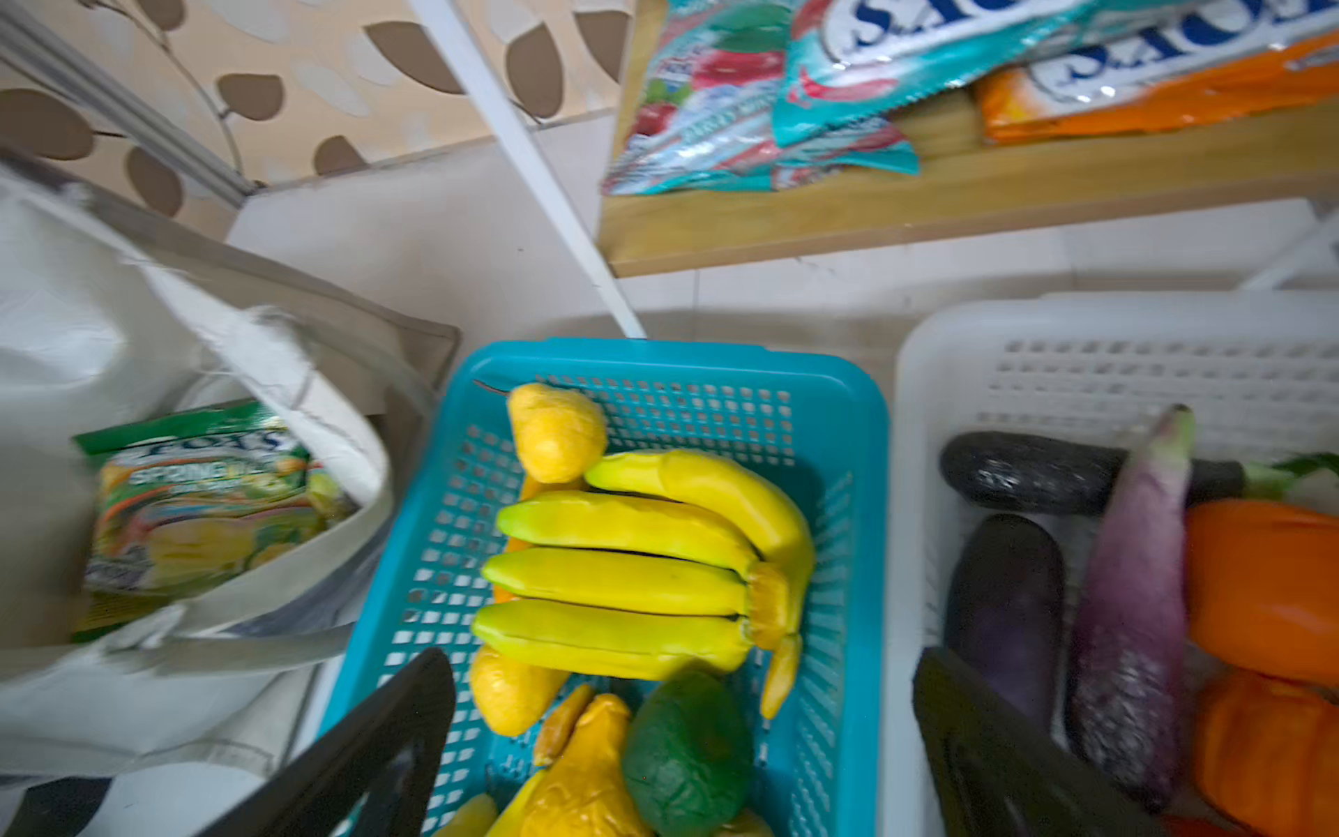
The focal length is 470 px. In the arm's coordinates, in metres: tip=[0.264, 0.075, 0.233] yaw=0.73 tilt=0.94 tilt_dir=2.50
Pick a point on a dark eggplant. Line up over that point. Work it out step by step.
Dark eggplant: at (1006, 591)
Spot straight below the gripper: (767, 656)
Gap right in the image ≈ 0.119 m
Gap up in the image ≈ 0.026 m
Image right, in the arm's axes = (cos(yaw), sin(yaw)) = (cos(0.73), sin(0.73)) = (0.745, 0.667)
Image up, in the arm's axes = (-sin(yaw), cos(yaw)) = (-0.667, 0.745)
Move = gap right × image right + gap up × image up = 0.119 × (0.745, 0.667) + 0.026 × (-0.667, 0.745) = (0.071, 0.099) m
New position = tip + move = (0.264, 0.075) + (0.071, 0.099) = (0.335, 0.174) m
Length of the move = √(0.071² + 0.099²) = 0.122 m
Lined up before the move (within 0.02 m)? 0.122 ≥ 0.02, so no
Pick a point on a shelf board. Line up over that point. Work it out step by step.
Shelf board: at (978, 190)
Spot straight below the gripper: (767, 656)
Gap right in the image ≈ 0.107 m
Gap up in the image ≈ 0.155 m
Image right, in the arm's axes = (cos(yaw), sin(yaw)) = (cos(0.73), sin(0.73)) = (0.745, 0.667)
Image up, in the arm's axes = (-sin(yaw), cos(yaw)) = (-0.667, 0.745)
Move = gap right × image right + gap up × image up = 0.107 × (0.745, 0.667) + 0.155 × (-0.667, 0.745) = (-0.024, 0.187) m
New position = tip + move = (0.264, 0.075) + (-0.024, 0.187) = (0.240, 0.262) m
Length of the move = √((-0.024)² + 0.187²) = 0.189 m
Lined up before the move (within 0.02 m)? 0.189 ≥ 0.02, so no
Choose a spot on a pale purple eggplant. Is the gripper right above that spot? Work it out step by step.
Pale purple eggplant: at (1127, 643)
Spot straight below the gripper: (767, 656)
Gap right in the image ≈ 0.160 m
Gap up in the image ≈ 0.005 m
Image right, in the arm's axes = (cos(yaw), sin(yaw)) = (cos(0.73), sin(0.73)) = (0.745, 0.667)
Image up, in the arm's axes = (-sin(yaw), cos(yaw)) = (-0.667, 0.745)
Move = gap right × image right + gap up × image up = 0.160 × (0.745, 0.667) + 0.005 × (-0.667, 0.745) = (0.116, 0.110) m
New position = tip + move = (0.264, 0.075) + (0.116, 0.110) = (0.380, 0.185) m
Length of the move = √(0.116² + 0.110²) = 0.160 m
Lined up (within 0.02 m)? 0.160 ≥ 0.02, so no
